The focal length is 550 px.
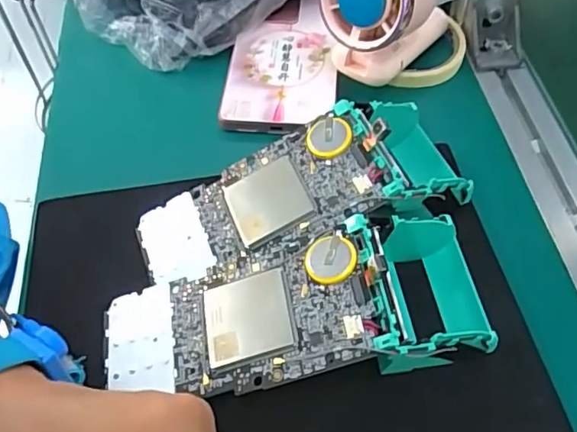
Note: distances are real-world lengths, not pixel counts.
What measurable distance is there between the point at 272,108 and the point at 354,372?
0.188m

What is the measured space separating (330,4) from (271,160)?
10.9cm

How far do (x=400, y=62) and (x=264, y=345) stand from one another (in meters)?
0.219

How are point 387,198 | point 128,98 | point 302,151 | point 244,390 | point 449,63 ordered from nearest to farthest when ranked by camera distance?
point 244,390
point 387,198
point 302,151
point 449,63
point 128,98

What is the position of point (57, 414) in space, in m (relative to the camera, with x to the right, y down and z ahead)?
(-0.081, 0.070, 0.201)

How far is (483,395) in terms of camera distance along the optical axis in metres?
0.250

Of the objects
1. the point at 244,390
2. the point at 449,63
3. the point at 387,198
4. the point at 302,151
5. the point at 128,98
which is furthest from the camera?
the point at 128,98

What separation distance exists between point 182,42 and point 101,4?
0.262 ft

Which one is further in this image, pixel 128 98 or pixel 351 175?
pixel 128 98

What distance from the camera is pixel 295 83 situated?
383mm

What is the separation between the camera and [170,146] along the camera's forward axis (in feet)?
1.474

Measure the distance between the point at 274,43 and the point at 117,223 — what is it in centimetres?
17.9

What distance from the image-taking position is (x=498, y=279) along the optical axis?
0.289 meters

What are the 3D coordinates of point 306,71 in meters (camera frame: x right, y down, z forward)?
(0.013, -0.102, 0.391)

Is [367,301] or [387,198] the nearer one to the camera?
[367,301]

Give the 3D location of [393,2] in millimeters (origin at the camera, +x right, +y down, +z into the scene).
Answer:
(62, -125, 322)

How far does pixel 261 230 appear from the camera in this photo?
0.283 meters

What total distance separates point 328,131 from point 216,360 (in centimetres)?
13.1

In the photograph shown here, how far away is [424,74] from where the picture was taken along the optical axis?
386 mm

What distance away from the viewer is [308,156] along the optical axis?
0.296 meters

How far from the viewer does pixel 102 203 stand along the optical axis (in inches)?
12.88

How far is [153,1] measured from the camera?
1.277ft

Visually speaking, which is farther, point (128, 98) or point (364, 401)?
point (128, 98)
